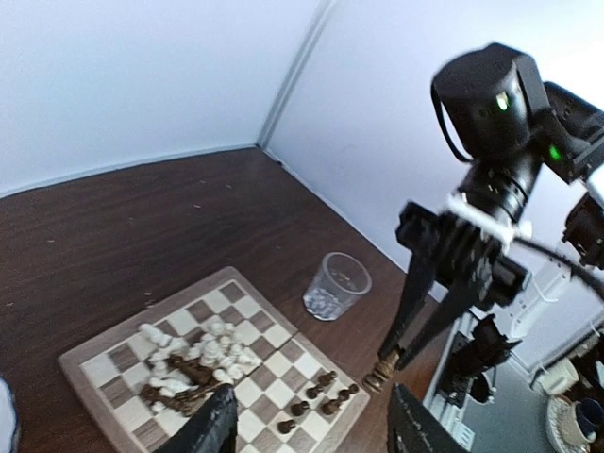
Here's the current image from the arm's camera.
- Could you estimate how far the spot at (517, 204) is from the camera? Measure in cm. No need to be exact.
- The spot at (517, 204) sits about 20 cm away.
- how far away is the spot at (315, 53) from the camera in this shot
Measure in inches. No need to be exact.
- Maybe 30 in.
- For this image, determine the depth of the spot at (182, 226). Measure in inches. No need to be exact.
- The spot at (182, 226) sits about 21 in away.
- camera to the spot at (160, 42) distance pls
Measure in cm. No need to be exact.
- Approximately 46 cm.
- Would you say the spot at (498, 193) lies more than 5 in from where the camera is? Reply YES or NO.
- YES.
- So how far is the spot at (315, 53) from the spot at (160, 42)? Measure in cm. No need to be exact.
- approx 44 cm
